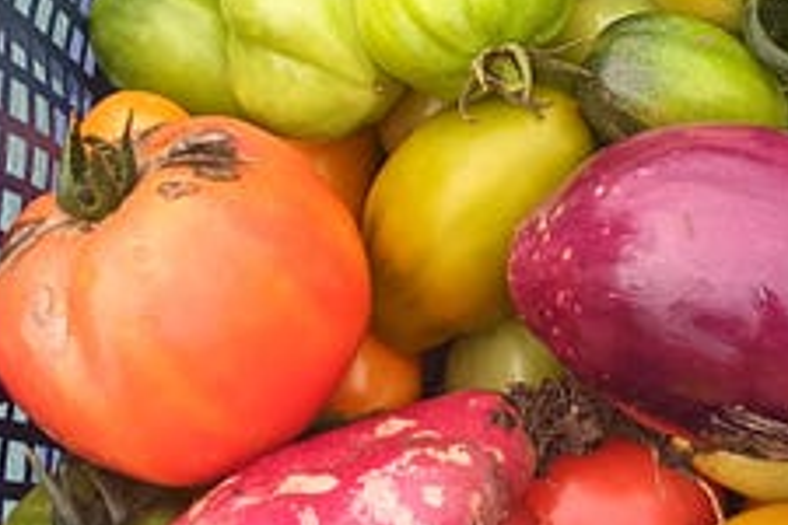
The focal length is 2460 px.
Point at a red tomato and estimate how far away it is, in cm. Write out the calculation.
Position in the image: (176, 302)
Endpoints: (5, 386), (351, 215)
Size in the image = sqrt((351 - 5)^2 + (386 - 215)^2) = 386 px
True size: about 9.2 cm
Depth = focal length * true size / size in the image = 2460 * 9.2 / 386 = 58.6 cm
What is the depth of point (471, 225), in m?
0.63
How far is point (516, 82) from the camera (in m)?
0.62
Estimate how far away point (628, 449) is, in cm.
61.7
